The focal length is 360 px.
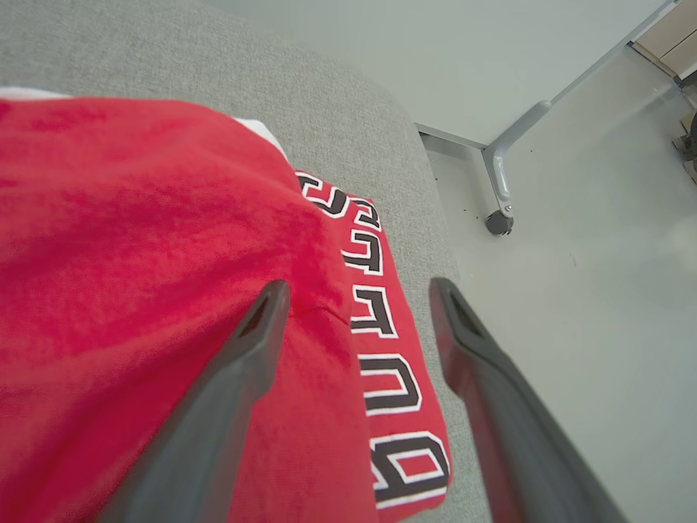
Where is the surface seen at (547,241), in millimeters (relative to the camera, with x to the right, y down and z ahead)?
(521, -51, 929)

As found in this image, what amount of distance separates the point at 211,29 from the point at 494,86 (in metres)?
0.634

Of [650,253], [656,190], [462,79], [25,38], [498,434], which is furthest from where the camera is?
[656,190]

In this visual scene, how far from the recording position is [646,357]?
92.5 cm

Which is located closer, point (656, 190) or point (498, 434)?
point (498, 434)

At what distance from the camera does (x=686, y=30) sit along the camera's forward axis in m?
2.437

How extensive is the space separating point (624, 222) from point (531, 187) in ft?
1.613

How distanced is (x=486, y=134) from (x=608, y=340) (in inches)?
23.23

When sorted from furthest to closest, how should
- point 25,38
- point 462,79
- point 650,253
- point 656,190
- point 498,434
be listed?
point 656,190 → point 650,253 → point 462,79 → point 25,38 → point 498,434

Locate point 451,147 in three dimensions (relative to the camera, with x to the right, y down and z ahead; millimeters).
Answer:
(266, -292, 909)

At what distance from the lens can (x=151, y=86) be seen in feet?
0.560

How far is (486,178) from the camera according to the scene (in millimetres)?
921

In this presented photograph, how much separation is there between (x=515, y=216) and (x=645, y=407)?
0.550m

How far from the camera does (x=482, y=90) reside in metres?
0.698

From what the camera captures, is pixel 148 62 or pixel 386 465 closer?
pixel 386 465

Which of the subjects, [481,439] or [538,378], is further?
[538,378]

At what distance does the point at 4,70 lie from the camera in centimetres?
13.7

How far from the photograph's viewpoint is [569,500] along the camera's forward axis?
0.173 feet

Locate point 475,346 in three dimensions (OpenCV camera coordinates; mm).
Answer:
(29, 19, 80)

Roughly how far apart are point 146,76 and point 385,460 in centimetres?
20.3

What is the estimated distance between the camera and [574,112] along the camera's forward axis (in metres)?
1.446

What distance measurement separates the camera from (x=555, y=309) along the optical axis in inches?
32.37

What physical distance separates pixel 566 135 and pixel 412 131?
130.7 centimetres
